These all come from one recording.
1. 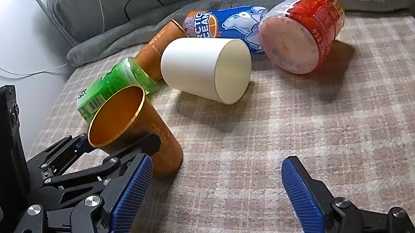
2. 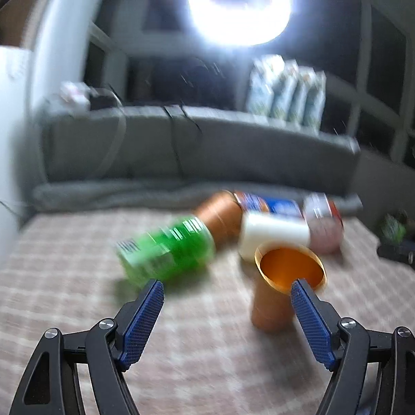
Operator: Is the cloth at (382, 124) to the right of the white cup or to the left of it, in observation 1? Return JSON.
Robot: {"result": "right"}
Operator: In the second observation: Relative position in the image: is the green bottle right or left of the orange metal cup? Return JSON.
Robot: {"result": "left"}
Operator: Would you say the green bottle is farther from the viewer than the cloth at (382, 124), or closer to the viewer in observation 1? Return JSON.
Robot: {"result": "farther"}
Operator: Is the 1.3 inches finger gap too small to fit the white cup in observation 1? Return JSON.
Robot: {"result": true}
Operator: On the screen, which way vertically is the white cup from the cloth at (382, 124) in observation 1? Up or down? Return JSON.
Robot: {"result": "up"}
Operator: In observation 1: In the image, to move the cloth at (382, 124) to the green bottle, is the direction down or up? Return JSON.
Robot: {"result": "up"}
